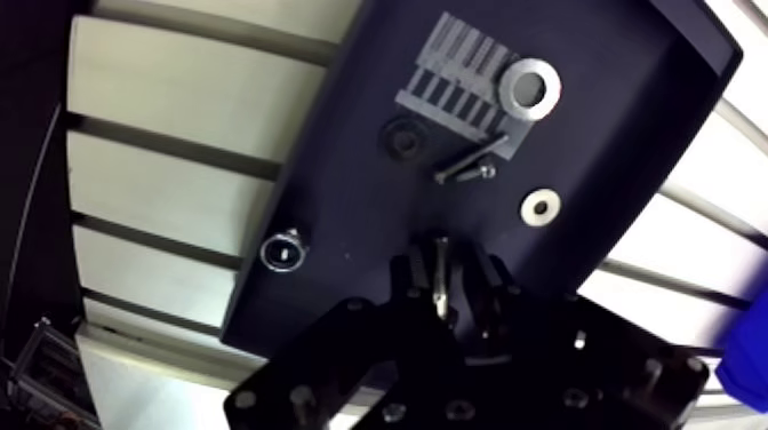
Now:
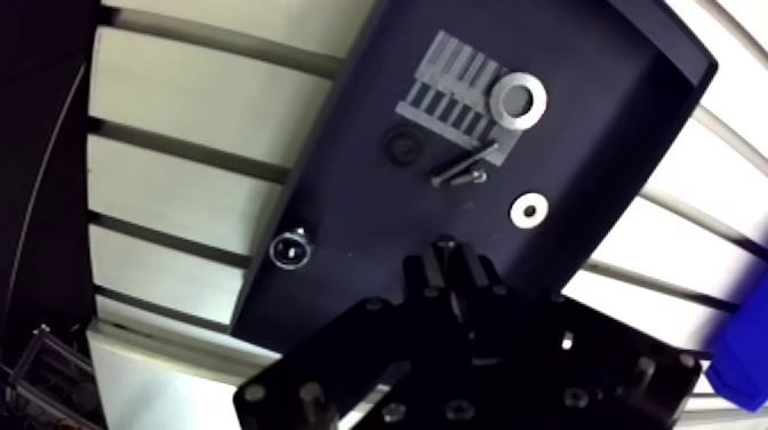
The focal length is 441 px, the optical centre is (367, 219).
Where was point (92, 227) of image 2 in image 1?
[75, 227]
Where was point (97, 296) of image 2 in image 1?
[85, 298]
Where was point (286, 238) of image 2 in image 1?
[278, 240]
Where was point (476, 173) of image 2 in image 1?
[483, 168]
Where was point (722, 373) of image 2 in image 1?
[733, 372]
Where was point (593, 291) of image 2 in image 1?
[604, 289]
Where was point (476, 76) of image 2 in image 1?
[483, 62]
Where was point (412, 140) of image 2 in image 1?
[414, 132]
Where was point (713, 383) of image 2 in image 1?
[724, 383]
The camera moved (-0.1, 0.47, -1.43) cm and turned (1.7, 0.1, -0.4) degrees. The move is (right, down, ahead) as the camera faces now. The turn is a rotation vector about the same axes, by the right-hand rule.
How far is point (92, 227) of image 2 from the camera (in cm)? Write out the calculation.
Match in image 1: (75, 227)
Lens distortion: too large to triangulate
Depth by eye ≈ 19.2 cm
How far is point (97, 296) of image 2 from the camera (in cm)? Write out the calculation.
Match in image 1: (85, 298)
Lens distortion: too large to triangulate
Depth by eye ≈ 21.7 cm
